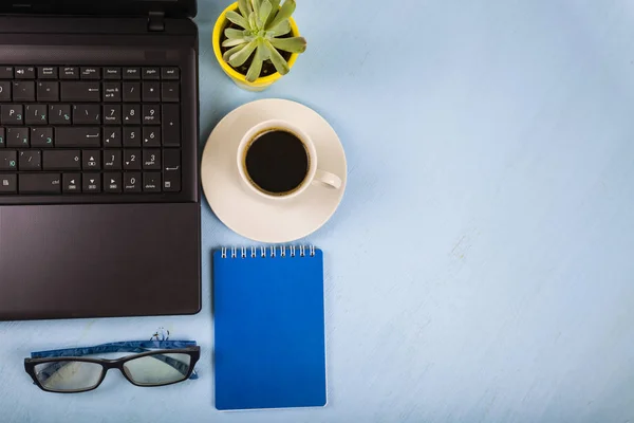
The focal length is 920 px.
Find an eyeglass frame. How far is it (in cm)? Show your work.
Location: (115, 362)
Edge pixels: (24, 366), (200, 351)
Span in the image = √((200 - 24)² + (366 - 351)²) = 177 px
Physical span ≈ 15.0 cm
Distance from the camera = focal length × physical span / span in the image = 920 × 15.0 / 177 = 78.0 cm
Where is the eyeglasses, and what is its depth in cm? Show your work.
Location: (132, 366)
Edge pixels: (26, 372), (200, 355)
Span in the image = √((200 - 26)² + (372 - 355)²) = 175 px
Physical span ≈ 14.8 cm
Distance from the camera = focal length × physical span / span in the image = 920 × 14.8 / 175 = 77.8 cm
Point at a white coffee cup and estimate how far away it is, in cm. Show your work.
Location: (311, 152)
Edge pixels: (241, 141), (340, 186)
Span in the image = √((340 - 241)² + (186 - 141)²) = 109 px
Physical span ≈ 8.9 cm
Distance from the camera = focal length × physical span / span in the image = 920 × 8.9 / 109 = 75.1 cm
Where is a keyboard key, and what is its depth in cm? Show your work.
Location: (78, 136)
Edge pixels: (55, 136), (100, 136)
Span in the image = 100 - 55 = 45 px
Physical span ≈ 3.6 cm
Distance from the camera = focal length × physical span / span in the image = 920 × 3.6 / 45 = 73.6 cm
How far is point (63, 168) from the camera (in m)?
0.72
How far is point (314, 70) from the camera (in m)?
0.80
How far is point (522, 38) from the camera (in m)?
0.82
